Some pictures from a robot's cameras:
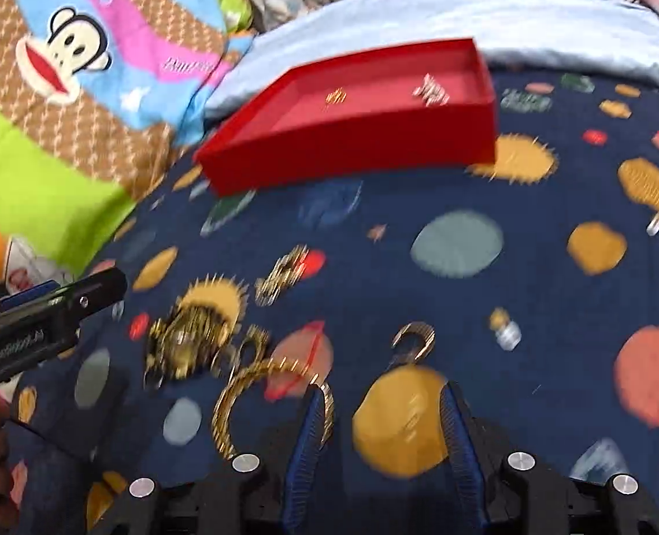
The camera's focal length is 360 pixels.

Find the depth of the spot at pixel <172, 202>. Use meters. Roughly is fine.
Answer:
0.36 meters
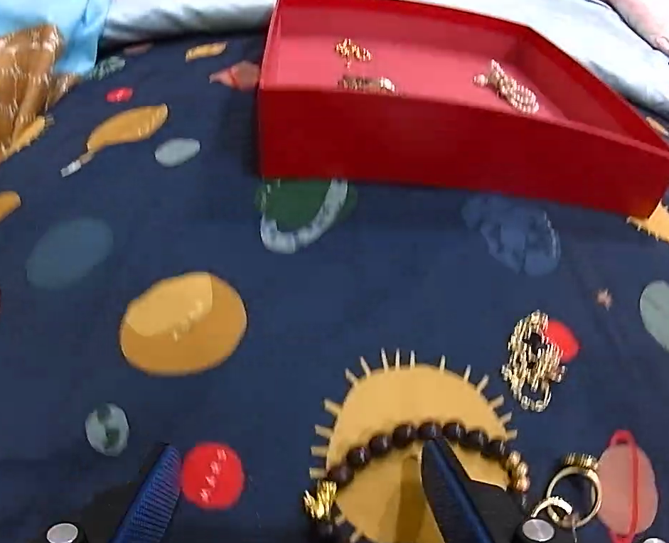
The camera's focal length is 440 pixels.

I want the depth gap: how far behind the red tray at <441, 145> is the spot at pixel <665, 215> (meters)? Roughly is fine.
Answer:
0.05 meters
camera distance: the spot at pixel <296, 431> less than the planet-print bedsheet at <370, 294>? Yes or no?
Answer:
yes
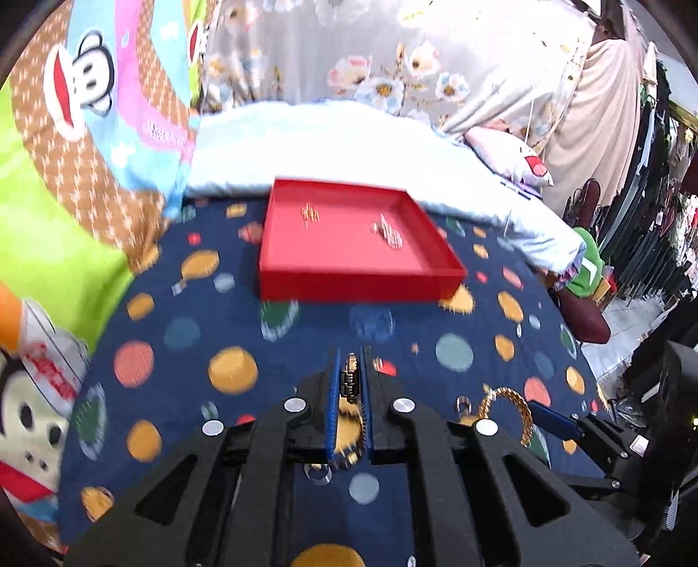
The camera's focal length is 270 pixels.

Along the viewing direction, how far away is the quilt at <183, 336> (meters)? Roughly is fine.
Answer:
0.23 meters
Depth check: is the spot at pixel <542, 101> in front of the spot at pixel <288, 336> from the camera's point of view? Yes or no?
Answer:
no
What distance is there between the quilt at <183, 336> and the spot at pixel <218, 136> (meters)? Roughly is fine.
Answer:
0.59 meters
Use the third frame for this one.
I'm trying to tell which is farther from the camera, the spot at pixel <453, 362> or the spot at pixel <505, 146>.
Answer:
the spot at pixel <505, 146>
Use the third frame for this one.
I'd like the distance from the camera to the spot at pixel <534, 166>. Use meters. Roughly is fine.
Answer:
0.90 meters
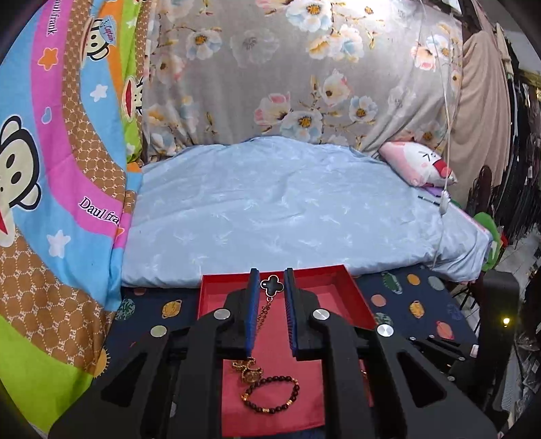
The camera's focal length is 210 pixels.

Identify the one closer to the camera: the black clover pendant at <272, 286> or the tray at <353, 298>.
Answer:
the black clover pendant
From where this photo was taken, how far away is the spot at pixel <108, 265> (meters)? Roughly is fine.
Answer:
0.28 meters
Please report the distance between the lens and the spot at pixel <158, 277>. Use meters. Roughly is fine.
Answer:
0.31 meters
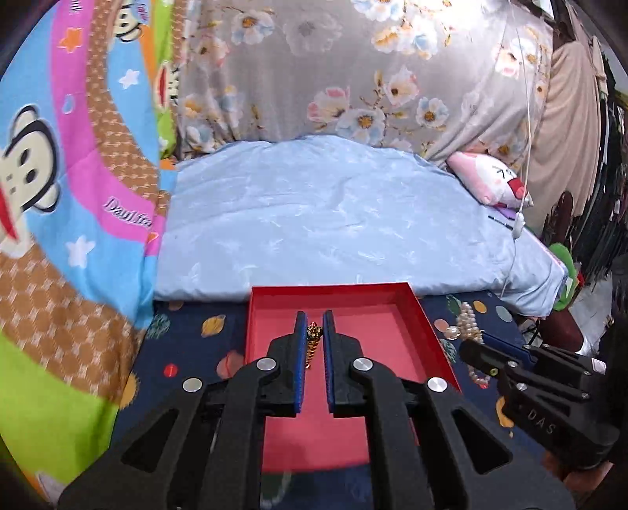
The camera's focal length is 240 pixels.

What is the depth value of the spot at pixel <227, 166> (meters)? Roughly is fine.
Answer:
0.74 meters
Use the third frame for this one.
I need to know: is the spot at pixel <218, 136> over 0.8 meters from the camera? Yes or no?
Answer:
no
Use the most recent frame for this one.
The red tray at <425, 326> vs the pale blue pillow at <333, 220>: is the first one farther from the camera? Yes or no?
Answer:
no
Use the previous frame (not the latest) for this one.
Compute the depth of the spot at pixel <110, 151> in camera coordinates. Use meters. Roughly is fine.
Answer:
0.45 meters
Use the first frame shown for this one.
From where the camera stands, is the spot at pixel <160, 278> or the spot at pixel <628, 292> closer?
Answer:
the spot at pixel <628, 292>
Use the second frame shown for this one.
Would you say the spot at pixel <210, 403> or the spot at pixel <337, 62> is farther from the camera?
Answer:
the spot at pixel <337, 62>
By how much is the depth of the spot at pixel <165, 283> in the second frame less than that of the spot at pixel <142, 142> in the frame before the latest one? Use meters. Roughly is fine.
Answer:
0.61 meters
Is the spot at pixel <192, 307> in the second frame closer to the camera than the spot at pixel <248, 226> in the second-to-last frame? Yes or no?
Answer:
yes
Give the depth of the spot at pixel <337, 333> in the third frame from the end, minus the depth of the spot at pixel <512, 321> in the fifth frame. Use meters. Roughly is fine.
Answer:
-0.09 meters
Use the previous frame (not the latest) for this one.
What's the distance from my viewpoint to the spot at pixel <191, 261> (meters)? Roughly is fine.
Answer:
0.35 meters
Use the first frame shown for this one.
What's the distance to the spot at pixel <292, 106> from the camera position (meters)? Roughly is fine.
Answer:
0.44 meters
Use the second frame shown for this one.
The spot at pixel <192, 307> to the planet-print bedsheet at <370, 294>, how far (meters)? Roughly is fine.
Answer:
0.07 meters
